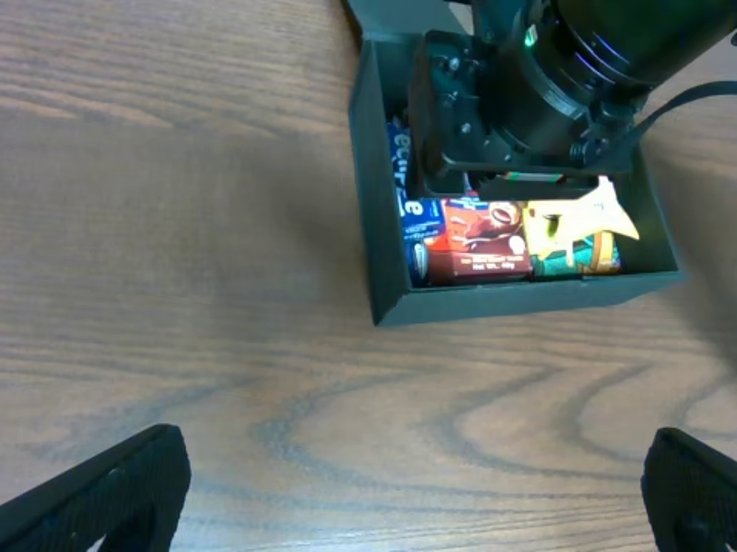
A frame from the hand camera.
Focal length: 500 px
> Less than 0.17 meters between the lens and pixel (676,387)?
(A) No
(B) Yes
(A)
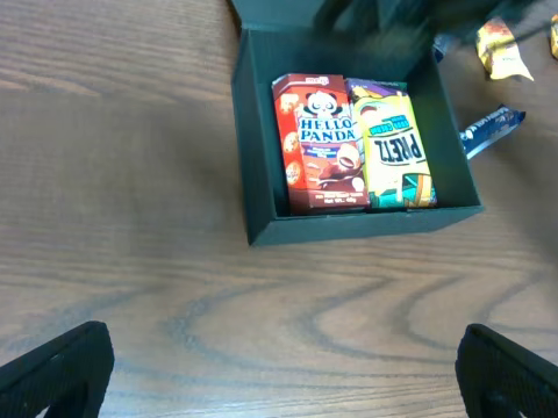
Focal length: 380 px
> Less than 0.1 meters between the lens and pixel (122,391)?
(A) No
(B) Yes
(A)
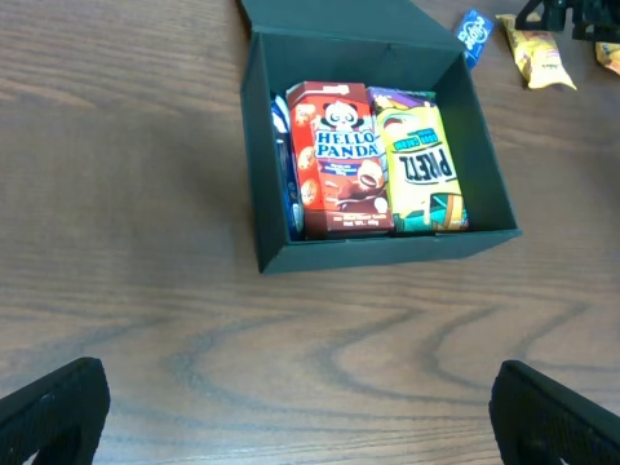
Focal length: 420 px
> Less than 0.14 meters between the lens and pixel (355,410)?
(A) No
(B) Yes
(A)
